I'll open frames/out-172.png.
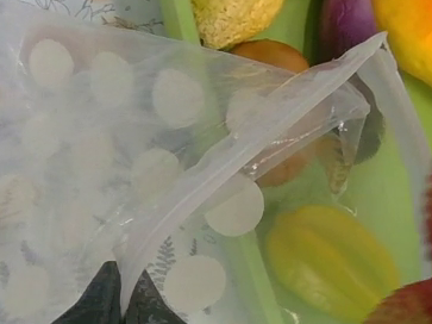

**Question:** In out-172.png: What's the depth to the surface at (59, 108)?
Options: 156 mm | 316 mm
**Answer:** 316 mm

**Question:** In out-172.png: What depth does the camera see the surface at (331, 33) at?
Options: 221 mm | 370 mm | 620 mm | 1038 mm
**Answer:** 370 mm

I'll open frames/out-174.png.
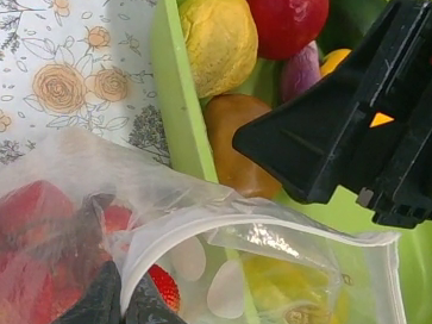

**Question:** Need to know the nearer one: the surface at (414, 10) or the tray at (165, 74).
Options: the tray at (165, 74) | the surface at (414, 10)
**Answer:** the surface at (414, 10)

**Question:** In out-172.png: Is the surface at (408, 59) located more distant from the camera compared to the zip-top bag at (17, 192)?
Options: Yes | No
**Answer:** Yes

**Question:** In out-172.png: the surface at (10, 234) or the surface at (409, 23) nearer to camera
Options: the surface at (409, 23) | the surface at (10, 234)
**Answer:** the surface at (10, 234)

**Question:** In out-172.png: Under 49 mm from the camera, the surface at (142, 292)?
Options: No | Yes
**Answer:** No

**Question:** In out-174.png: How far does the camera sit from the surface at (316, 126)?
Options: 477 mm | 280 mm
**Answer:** 280 mm

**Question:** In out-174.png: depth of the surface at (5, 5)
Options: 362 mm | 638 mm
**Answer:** 362 mm

